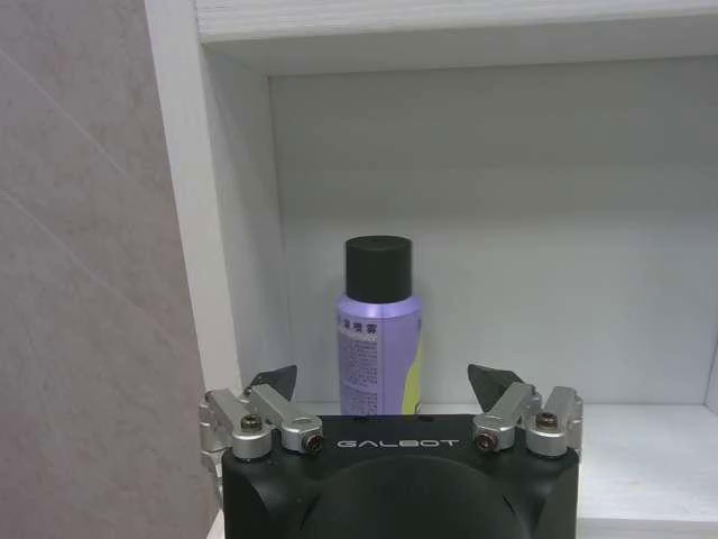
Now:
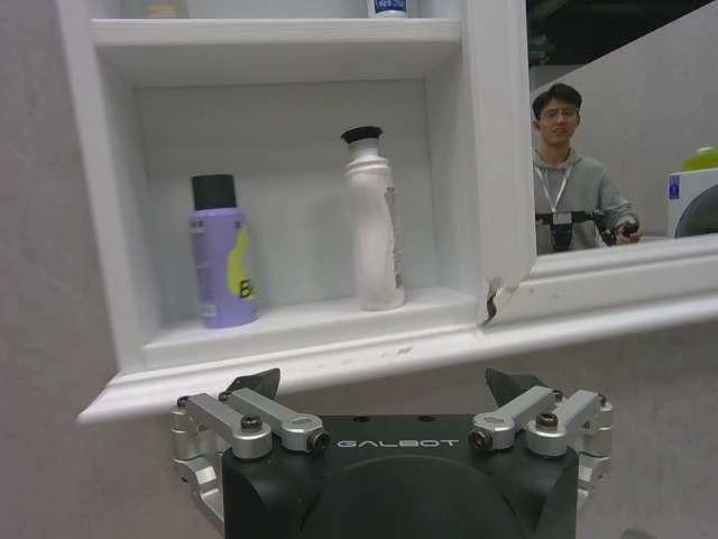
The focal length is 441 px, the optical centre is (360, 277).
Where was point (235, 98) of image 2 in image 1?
[418, 90]
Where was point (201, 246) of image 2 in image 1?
[349, 356]
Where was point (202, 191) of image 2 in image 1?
[358, 271]
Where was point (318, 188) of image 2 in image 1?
[532, 240]
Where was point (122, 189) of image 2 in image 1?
[237, 276]
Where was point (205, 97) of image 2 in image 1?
[372, 88]
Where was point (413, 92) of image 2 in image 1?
out of view
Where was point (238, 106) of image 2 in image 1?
[422, 103]
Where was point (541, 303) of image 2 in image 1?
out of view
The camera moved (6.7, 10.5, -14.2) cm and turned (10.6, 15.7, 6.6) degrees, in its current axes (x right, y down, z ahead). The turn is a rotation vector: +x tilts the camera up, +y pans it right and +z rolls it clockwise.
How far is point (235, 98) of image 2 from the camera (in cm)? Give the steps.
Match in image 1: (418, 90)
Lens distortion: small
Corrected for the turn = (418, 90) rotated by (-10.6, -15.7, -6.6) degrees = (280, 181)
Disparity in y = 181 - 98 = 83 px
Pixels from centre = 181 - 277 = -96 px
Depth = (focal length * move down - pixels from centre * move ahead) / disparity = (441 * 10.5 - (-96) * (-14.2)) / 83 = (4630.5 - 1363.2) / 83 = 3267.3 / 83 = 39.4 cm
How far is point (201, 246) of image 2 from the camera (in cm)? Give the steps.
Match in image 1: (349, 356)
Lens distortion: small
Corrected for the turn = (349, 356) rotated by (-10.6, -15.7, -6.6) degrees = (235, 458)
Disparity in y = 458 - 246 = 212 px
Pixels from centre = 458 - 277 = 181 px
Depth = (focal length * move down - pixels from centre * move ahead) / disparity = (441 * 10.5 - 181 * (-14.2)) / 212 = (4630.5 - (-2570.2)) / 212 = 7200.7 / 212 = 34.0 cm
